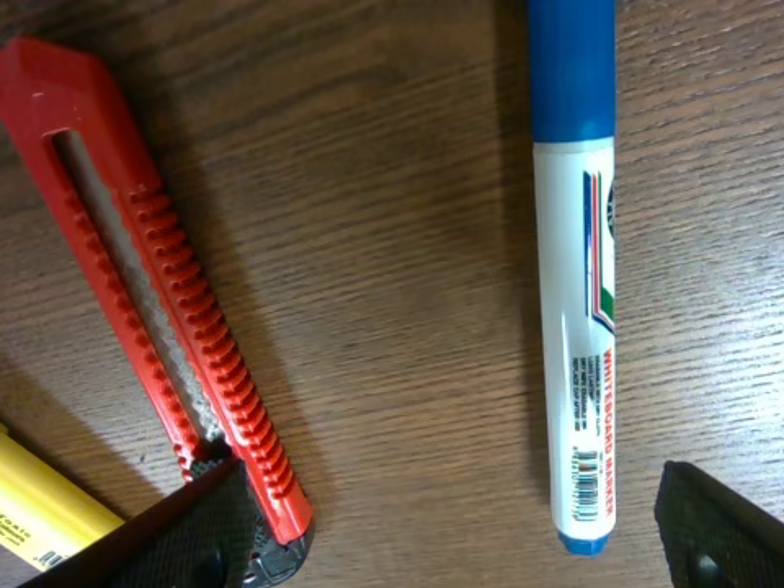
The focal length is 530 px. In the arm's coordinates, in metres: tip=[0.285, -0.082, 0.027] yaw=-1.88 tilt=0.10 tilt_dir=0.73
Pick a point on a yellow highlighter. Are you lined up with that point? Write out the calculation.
Yellow highlighter: pixel (12, 497)
Spot straight below the gripper: (472, 376)
Gap right in the image ~ -0.124 m
Gap up in the image ~ -0.038 m
Image right, in the arm's axes = (cos(yaw), sin(yaw)) = (cos(-1.88), sin(-1.88)) = (-0.304, -0.953)
Image up, in the arm's axes = (-sin(yaw), cos(yaw)) = (0.953, -0.304)
Move = gap right * image right + gap up * image up = -0.124 * (-0.304, -0.953) + (-0.038) * (0.953, -0.304) = (0.001, 0.130) m
Goal = tip + move = (0.285, -0.082) + (0.001, 0.130) = (0.286, 0.048) m
Distance to move = sqrt(0.001**2 + 0.130**2) = 0.130 m
Lined up (within 0.02 m)? 0.130 >= 0.02, so no
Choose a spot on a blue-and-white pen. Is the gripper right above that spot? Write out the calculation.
Blue-and-white pen: pixel (570, 23)
Spot straight below the gripper: (472, 376)
Gap right in the image ~ 0.017 m
Gap up in the image ~ 0.076 m
Image right, in the arm's axes = (cos(yaw), sin(yaw)) = (cos(-1.88), sin(-1.88)) = (-0.304, -0.953)
Image up, in the arm's axes = (-sin(yaw), cos(yaw)) = (0.953, -0.304)
Move = gap right * image right + gap up * image up = 0.017 * (-0.304, -0.953) + 0.076 * (0.953, -0.304) = (0.067, -0.039) m
Goal = tip + move = (0.285, -0.082) + (0.067, -0.039) = (0.352, -0.121) m
Distance to move = sqrt(0.067**2 + (-0.039)**2) = 0.078 m
Lined up (within 0.02 m)? 0.078 >= 0.02, so no
